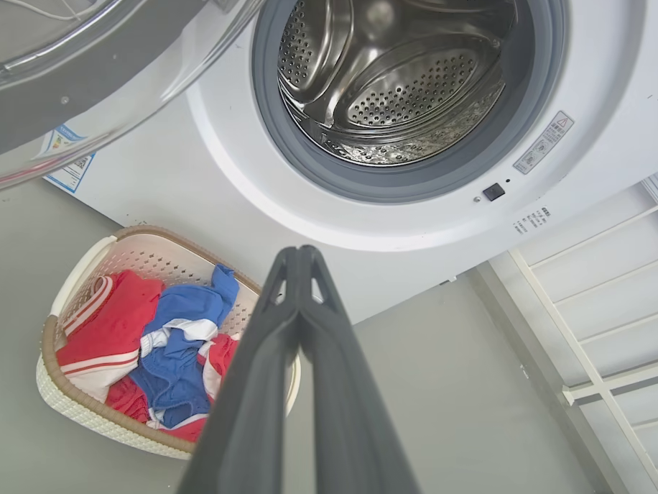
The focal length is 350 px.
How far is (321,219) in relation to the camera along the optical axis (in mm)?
546

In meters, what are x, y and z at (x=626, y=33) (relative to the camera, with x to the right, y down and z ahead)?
(0.300, -0.215, 0.344)

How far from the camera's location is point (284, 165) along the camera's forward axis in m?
0.488

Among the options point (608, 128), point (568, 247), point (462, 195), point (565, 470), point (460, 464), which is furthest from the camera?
point (568, 247)

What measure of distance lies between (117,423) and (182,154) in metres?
0.323

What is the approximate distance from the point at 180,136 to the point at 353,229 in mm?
281

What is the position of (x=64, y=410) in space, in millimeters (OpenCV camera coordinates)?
(-288, 178, 371)

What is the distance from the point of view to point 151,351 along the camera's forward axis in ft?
1.537

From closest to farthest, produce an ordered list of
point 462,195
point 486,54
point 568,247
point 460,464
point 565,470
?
1. point 462,195
2. point 486,54
3. point 460,464
4. point 565,470
5. point 568,247

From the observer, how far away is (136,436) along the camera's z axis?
1.197 feet

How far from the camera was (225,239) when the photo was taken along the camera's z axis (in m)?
0.569

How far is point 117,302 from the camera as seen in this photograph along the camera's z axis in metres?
0.446

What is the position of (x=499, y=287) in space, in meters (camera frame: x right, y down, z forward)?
(0.892, 0.214, 1.904)

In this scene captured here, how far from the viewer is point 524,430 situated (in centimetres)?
135.2

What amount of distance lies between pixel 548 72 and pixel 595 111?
7.9 cm

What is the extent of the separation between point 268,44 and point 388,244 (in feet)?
1.081

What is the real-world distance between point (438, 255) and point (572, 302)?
157.2cm

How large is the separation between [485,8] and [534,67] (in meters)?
0.378

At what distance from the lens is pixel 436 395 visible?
1.052 m

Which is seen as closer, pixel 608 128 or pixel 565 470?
pixel 608 128

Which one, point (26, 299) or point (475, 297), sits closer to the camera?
point (26, 299)

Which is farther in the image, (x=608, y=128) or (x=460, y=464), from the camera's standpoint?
(x=460, y=464)

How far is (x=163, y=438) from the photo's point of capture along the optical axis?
1.198ft
